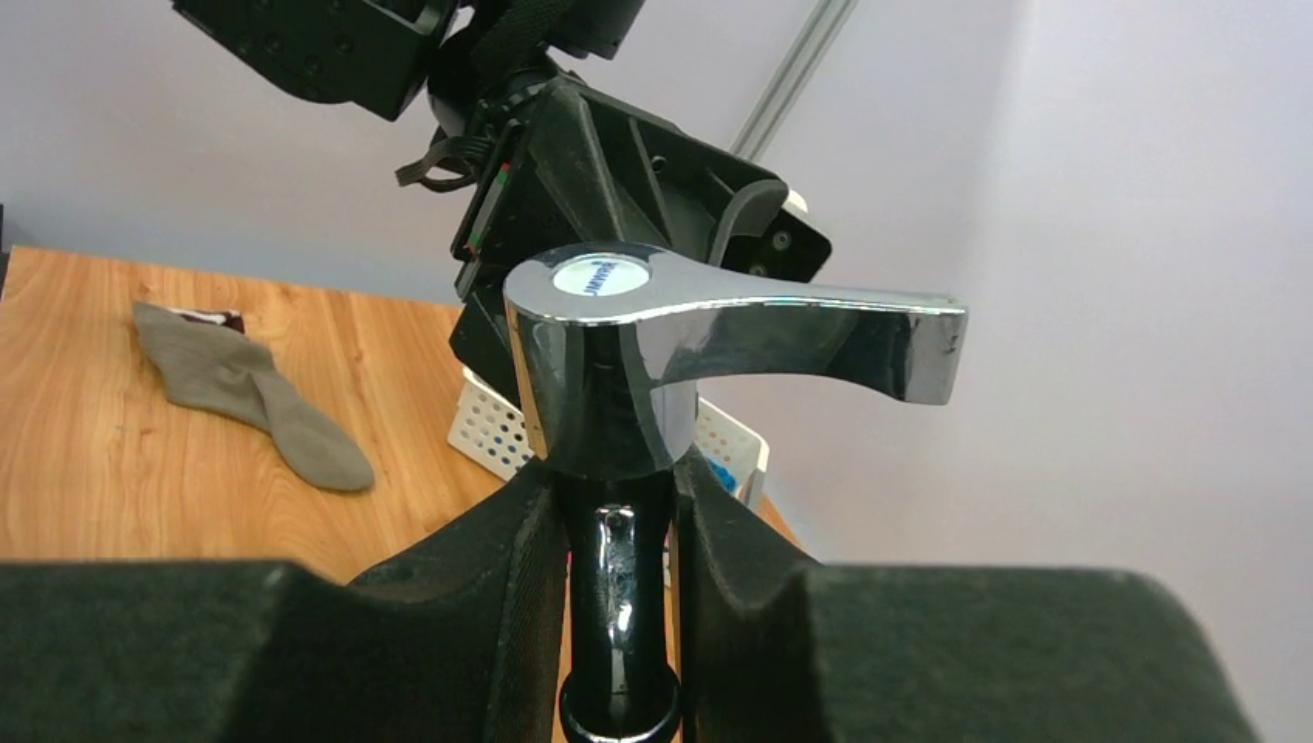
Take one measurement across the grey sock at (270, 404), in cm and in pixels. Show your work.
Actual size ≈ 20.4 cm
Edges: (135, 326), (367, 461)
Size in pixels = √((367 − 135)² + (461 − 326)²) = 268 px
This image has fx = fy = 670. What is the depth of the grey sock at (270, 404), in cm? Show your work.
Depth = focal length × actual size ÷ size in pixels = 670 × 20.4 ÷ 268 = 51.0 cm
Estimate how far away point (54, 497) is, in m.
0.41
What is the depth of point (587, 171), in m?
0.17
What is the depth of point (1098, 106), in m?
0.61
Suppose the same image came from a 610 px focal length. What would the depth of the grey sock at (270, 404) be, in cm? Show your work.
Depth = focal length × actual size ÷ size in pixels = 610 × 20.4 ÷ 268 = 46.4 cm
